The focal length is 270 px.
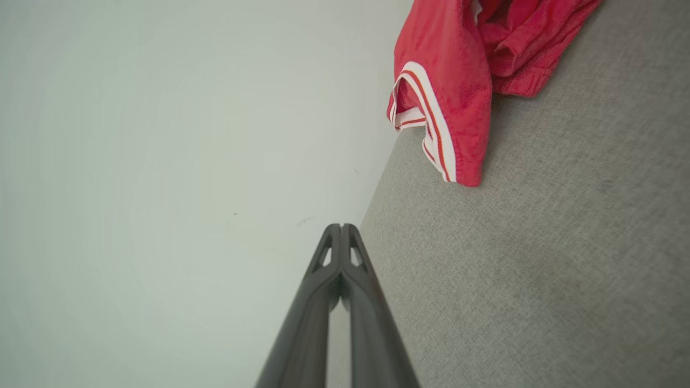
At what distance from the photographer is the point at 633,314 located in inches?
4.21

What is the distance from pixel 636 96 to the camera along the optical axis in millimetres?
125

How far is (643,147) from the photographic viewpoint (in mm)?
118

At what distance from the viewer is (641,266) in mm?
108
